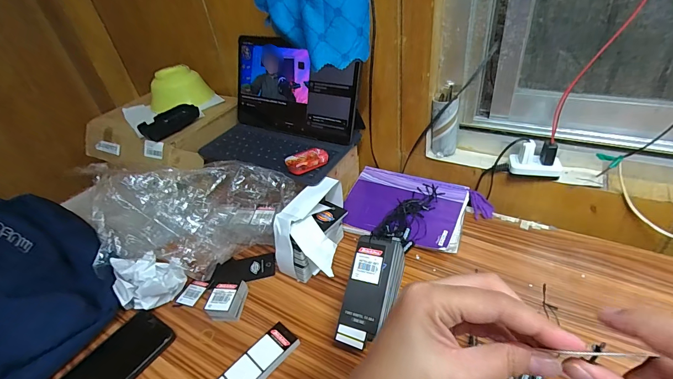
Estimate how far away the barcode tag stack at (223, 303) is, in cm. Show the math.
Edges: (206, 302), (245, 302)
Physical size ≈ 5.5 cm
Apparent size = 245 − 206 = 39 px
Focal length ≈ 340 px
Distance = focal length × physical size ÷ apparent size = 340 × 5.5 ÷ 39 = 47.9 cm
